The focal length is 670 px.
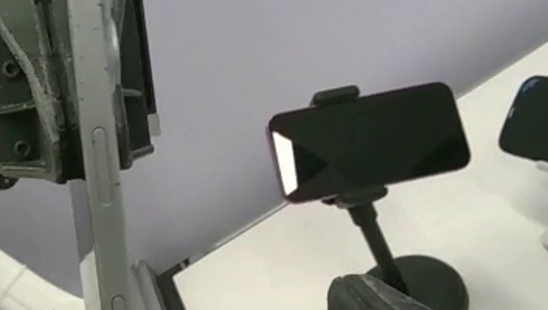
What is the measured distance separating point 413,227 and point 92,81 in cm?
63.9

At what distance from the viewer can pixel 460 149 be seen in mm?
535

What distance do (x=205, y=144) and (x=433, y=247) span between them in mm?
314

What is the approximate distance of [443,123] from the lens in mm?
534

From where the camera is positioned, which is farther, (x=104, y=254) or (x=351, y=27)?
(x=351, y=27)

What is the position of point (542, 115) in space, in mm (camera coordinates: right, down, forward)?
(230, -33, 630)

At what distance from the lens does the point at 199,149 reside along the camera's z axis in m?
0.866

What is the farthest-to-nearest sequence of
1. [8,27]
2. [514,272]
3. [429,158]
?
[514,272] > [429,158] > [8,27]

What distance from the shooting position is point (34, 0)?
8.77 inches

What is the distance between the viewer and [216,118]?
2.813 ft

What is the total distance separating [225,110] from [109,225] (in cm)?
71.3

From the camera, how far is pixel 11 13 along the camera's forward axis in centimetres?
21.6

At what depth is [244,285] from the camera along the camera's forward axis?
2.567 feet

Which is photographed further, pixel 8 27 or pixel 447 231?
pixel 447 231

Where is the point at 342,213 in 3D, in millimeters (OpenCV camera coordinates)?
(78, 70, 816)

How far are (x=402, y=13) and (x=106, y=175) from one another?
79.4 cm

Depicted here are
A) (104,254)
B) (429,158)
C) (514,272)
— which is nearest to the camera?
(104,254)

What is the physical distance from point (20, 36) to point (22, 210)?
0.654m

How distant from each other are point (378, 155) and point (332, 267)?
25.1 centimetres

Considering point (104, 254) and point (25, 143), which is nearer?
point (104, 254)

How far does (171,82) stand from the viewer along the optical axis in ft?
2.682

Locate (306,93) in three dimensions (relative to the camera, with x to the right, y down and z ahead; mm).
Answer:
(38, -78, 889)

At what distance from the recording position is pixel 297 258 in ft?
2.565
